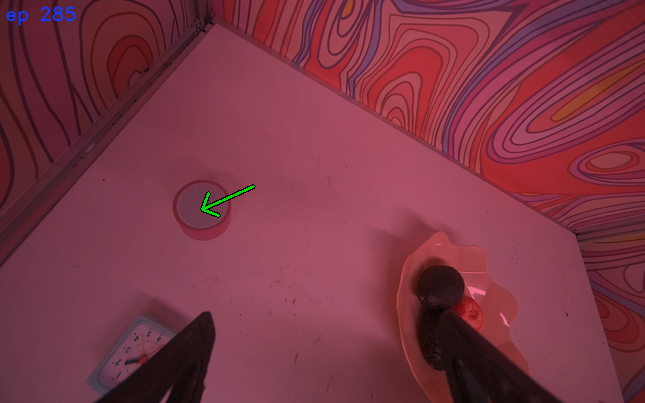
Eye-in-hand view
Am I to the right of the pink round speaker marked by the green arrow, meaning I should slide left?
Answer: yes
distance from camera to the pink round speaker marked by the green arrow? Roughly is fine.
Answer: around 27 centimetres
